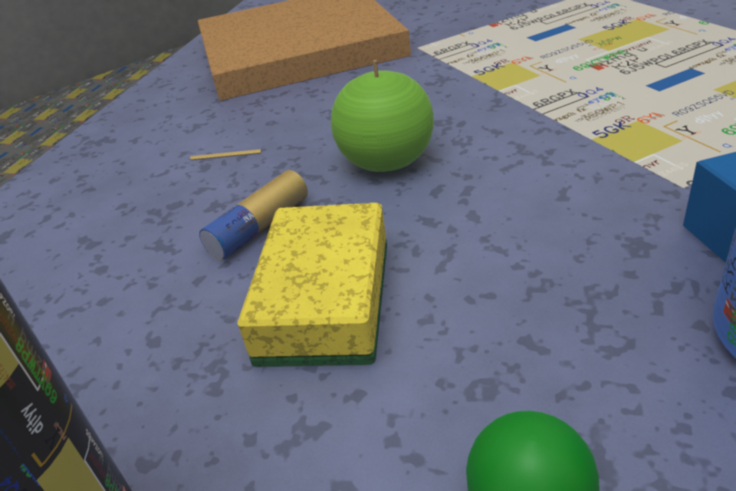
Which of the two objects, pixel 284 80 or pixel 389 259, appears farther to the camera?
pixel 284 80

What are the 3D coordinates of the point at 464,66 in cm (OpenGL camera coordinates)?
(8.1, 15.0, -54.0)

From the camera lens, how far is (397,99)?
38.2 centimetres

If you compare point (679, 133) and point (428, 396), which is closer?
point (428, 396)

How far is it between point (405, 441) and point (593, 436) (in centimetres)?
7.3

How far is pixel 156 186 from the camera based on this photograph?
0.444 meters

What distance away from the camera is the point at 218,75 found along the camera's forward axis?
0.533 m

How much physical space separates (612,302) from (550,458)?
127 mm

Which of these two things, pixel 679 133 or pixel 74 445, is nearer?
pixel 74 445

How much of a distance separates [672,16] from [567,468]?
0.507 meters

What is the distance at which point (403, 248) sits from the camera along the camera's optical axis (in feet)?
1.162

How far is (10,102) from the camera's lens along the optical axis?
9.053ft

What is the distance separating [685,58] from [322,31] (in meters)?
0.303

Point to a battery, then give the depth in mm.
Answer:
[252, 215], 369 mm

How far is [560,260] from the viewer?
33.0 cm

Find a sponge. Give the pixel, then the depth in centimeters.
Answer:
(317,288), 29.2 centimeters

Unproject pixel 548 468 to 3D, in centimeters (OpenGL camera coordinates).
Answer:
(5.5, -6.7, -19.5)

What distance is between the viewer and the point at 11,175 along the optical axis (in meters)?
2.242

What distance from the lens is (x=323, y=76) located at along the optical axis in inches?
22.03
